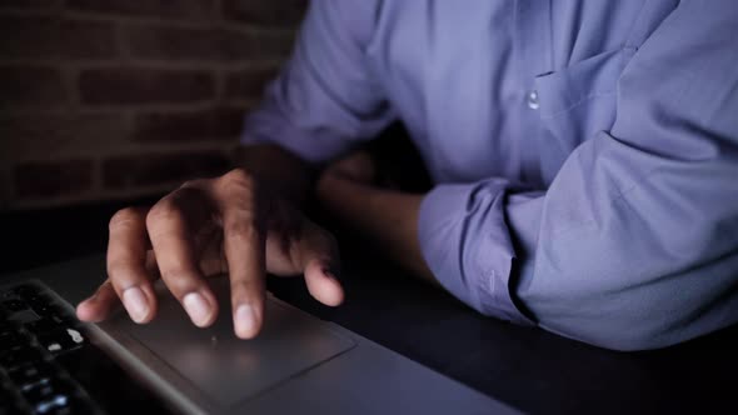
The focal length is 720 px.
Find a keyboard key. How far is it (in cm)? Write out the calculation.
Position in the image: (48, 390)
Endpoints: (23, 395), (73, 386)
Size in the image = sqrt((73 - 23)^2 + (395 - 386)^2) = 51 px
Actual size: about 1.7 cm
Depth = focal length * actual size / size in the image = 720 * 1.7 / 51 = 24.0 cm
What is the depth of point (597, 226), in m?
0.30
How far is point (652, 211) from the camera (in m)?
0.29
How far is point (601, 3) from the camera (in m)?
0.36
